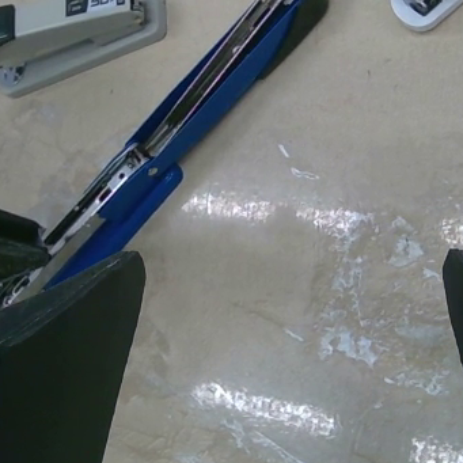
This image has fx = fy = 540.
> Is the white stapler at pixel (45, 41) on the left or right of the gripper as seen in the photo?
Left, judging by the image.
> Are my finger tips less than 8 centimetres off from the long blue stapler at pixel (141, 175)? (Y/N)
N.
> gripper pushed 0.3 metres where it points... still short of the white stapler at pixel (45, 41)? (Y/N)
N.
